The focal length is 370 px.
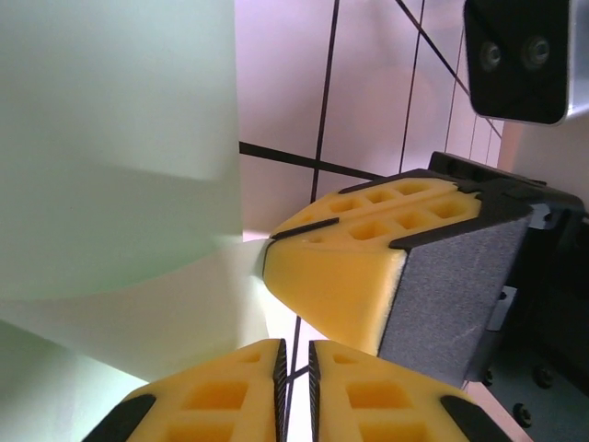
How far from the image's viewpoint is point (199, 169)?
11.2 cm

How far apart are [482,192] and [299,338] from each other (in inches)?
4.13

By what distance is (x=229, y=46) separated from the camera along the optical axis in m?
0.114

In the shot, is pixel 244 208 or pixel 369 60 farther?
pixel 369 60

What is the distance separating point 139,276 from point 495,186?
0.110 meters

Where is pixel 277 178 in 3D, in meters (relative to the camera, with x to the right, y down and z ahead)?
(-0.006, -0.018, 0.143)

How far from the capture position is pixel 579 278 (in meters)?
0.100

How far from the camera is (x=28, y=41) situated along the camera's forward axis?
0.241ft

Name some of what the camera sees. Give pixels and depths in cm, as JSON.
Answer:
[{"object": "paper", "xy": [110, 138], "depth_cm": 8.9}]

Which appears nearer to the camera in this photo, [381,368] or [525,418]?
[381,368]

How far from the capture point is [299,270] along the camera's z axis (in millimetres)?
102

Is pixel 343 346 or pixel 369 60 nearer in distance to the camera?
pixel 343 346

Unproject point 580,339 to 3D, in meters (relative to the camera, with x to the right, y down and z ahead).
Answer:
(0.077, 0.031, 0.097)

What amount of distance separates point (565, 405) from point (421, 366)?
3.8cm

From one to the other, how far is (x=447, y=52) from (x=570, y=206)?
23.4cm

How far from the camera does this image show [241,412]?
0.198 feet

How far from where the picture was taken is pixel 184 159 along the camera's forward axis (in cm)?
10.7

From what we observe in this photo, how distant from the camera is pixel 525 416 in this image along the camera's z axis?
0.108m
